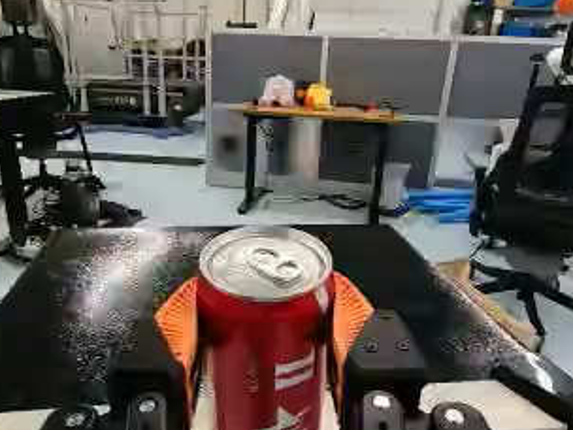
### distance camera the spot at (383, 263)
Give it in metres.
0.55 metres

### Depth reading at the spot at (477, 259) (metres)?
2.57 metres

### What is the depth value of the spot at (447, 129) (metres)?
3.31 metres

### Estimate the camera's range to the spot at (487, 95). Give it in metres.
3.21 metres

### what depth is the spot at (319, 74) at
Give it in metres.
3.14 metres

